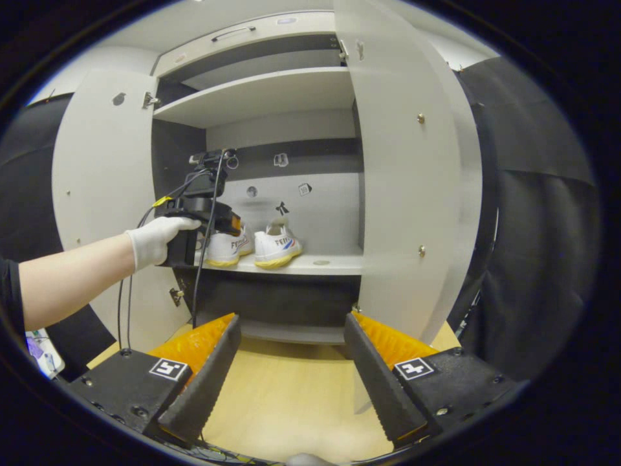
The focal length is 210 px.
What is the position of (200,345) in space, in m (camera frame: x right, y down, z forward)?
(-0.061, 0.073, 0.089)

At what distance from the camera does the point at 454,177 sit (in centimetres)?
8.5

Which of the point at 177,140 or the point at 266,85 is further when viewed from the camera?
the point at 177,140

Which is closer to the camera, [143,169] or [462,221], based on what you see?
[462,221]

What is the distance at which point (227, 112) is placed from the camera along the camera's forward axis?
464 millimetres

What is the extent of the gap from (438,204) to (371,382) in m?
0.12

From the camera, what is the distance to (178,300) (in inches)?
17.40

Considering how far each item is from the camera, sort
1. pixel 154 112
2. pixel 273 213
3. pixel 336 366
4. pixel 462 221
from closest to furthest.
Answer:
pixel 462 221 < pixel 154 112 < pixel 336 366 < pixel 273 213

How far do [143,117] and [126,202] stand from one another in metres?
0.24

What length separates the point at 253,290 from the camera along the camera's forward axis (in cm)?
64.6

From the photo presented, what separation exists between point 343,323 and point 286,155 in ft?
1.85

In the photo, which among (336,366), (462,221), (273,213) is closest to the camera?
(462,221)

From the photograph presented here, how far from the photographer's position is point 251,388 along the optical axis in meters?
0.36

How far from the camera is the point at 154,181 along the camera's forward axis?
38.2cm

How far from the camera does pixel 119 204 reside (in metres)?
0.28

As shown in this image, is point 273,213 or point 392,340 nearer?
point 392,340

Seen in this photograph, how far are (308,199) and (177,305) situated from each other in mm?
517

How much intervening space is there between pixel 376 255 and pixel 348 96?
17.71 inches

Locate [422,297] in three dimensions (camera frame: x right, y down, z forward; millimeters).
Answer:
(81, 51, 126)

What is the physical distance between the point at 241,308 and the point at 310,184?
468 millimetres

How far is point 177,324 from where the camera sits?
0.42 metres

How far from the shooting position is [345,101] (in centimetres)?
44.9

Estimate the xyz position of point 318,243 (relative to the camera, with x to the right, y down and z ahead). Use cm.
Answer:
(2.6, 3.9, 66.7)
